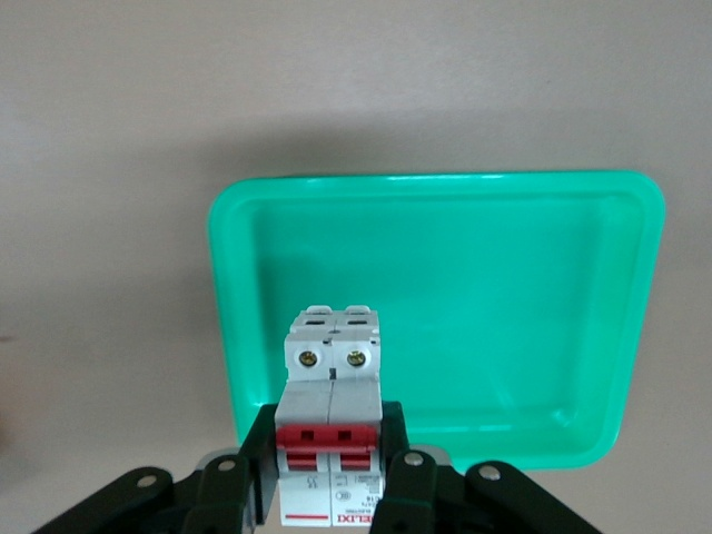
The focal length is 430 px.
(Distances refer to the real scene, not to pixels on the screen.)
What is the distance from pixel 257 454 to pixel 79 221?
0.299m

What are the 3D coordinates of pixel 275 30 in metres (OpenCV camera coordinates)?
(-0.057, -0.164, 0.294)

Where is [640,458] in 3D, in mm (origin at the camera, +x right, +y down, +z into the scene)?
(277, 187, 419)

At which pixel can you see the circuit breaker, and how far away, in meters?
(332, 424), 0.141 meters

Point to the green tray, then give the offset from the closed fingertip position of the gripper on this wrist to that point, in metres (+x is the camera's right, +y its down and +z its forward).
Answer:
(500, 289), offset (0.128, -0.042, 0.194)

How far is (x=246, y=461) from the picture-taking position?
118 mm

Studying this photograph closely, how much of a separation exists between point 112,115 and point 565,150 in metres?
0.336

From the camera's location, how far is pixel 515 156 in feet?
1.064

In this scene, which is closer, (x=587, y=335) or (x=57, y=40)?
(x=57, y=40)

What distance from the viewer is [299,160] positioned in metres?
0.323

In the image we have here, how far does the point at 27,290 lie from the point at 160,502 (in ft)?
1.109

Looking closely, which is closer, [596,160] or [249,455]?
[249,455]

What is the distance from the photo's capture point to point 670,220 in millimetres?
342

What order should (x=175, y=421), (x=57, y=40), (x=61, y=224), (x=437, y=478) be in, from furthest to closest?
(x=175, y=421)
(x=61, y=224)
(x=57, y=40)
(x=437, y=478)

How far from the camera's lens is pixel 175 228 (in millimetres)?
338

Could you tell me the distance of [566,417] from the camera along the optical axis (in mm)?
396

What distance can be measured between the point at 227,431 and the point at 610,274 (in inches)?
14.27

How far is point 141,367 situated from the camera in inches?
14.90

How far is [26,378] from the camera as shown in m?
0.380
